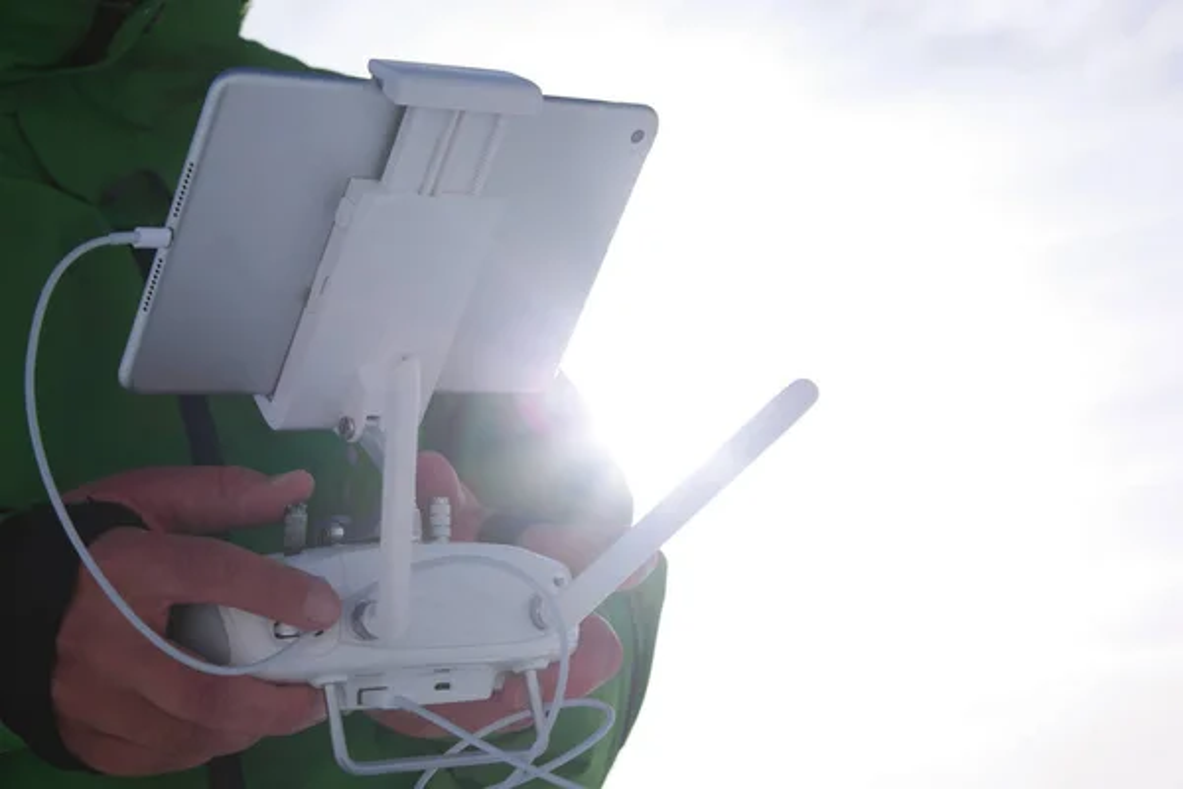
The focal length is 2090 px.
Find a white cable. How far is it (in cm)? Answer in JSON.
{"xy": [237, 671], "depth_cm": 88.7}
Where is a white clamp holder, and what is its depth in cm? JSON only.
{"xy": [399, 285], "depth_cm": 97.7}
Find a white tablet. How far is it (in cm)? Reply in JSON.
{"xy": [294, 206], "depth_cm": 94.6}
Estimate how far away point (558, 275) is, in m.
1.07
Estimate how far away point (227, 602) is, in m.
0.89
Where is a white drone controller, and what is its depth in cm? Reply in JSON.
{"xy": [383, 411], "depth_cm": 101.0}
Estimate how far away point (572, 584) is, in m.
0.98
